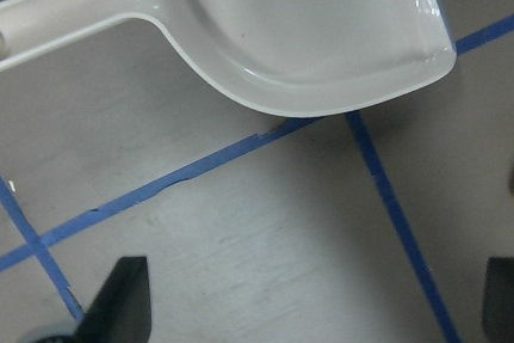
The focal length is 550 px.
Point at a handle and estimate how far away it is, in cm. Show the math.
Pixel: (26, 32)
Opposite edges: (1, 2), (23, 61)
Size in pixels = √((23 − 1)² + (61 − 2)²) = 63 px
True size ≈ 3.4 cm
Distance from the camera = focal length × true size ÷ size in pixels = 550 × 3.4 ÷ 63 = 29.7 cm
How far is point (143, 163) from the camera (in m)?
0.38
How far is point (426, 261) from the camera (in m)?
0.39
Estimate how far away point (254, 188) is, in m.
0.38
